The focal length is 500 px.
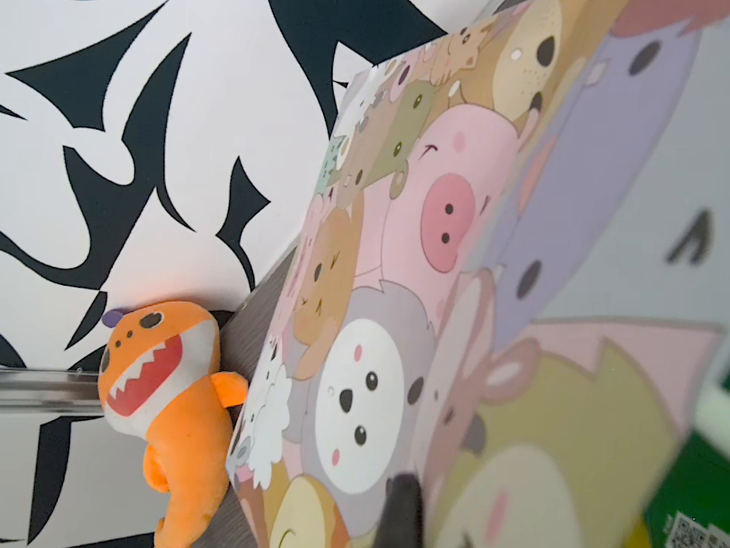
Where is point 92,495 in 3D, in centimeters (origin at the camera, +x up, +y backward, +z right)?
(-21.7, -60.3, -28.5)

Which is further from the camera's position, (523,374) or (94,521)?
(94,521)

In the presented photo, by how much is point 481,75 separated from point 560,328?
118mm

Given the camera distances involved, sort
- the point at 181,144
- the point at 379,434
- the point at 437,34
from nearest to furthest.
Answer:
the point at 379,434 < the point at 437,34 < the point at 181,144

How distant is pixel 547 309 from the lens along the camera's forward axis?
7.0 cm

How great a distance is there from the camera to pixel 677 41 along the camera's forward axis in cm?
6.5

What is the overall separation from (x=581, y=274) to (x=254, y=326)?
0.485 metres

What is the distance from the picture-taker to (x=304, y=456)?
0.200 m

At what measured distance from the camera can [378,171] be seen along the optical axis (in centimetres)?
20.5

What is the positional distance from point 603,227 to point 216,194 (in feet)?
1.464

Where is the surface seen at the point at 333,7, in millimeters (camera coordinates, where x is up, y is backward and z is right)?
(186, -361, -21)

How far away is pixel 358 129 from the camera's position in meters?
0.230

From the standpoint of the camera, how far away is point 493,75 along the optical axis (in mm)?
154

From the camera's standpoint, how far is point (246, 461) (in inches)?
9.71

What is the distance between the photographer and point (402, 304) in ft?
0.542

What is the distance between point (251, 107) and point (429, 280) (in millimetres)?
309

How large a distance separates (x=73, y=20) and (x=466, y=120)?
0.986 feet

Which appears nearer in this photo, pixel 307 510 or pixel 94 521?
pixel 307 510

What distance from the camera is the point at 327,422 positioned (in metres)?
0.190

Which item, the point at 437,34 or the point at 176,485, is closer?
the point at 437,34

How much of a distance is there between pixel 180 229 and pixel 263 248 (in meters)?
0.084

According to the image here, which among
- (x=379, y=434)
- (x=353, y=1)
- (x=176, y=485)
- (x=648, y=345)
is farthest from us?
(x=176, y=485)

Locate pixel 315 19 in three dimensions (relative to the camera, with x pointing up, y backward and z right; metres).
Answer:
(0.179, -0.366, -0.035)
